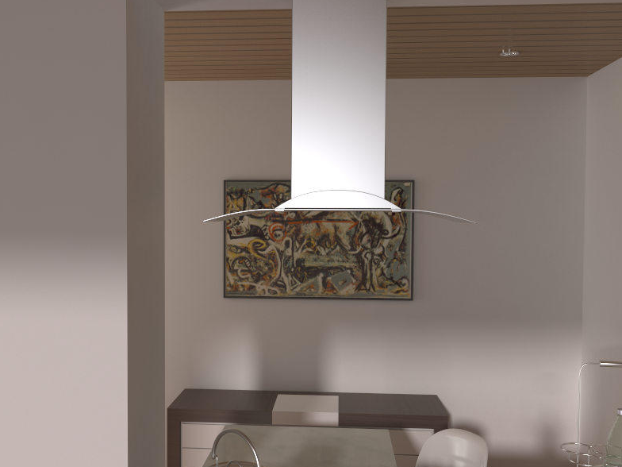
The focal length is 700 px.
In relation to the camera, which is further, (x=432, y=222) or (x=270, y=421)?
(x=432, y=222)

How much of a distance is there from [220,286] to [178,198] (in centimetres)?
66

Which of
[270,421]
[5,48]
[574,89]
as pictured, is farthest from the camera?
[574,89]

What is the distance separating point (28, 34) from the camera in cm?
182

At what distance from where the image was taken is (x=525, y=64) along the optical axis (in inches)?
169

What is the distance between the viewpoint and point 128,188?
184cm

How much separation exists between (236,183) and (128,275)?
2.94 m

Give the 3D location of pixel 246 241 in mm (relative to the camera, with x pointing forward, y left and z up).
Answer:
(4752, 439, -57)

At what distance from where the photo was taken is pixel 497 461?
474 centimetres

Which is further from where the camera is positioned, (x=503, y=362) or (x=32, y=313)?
(x=503, y=362)

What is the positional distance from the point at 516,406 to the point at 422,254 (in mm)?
1187

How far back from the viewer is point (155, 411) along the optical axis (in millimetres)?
2129

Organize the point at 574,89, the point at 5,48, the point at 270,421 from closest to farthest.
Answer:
the point at 5,48 → the point at 270,421 → the point at 574,89

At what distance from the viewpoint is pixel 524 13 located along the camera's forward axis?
3.22 meters

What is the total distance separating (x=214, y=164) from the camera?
4764 millimetres

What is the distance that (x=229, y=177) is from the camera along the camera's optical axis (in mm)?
4765

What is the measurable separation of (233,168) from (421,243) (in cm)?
136

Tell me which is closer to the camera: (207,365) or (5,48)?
(5,48)

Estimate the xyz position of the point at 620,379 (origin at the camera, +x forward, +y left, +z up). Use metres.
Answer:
(4.05, -1.75, -0.83)

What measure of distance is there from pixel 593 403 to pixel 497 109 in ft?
6.43

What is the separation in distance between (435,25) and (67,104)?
2.11 meters

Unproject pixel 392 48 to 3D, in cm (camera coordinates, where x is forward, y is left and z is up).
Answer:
(387, -44, 100)

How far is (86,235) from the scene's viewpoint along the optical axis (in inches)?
72.1
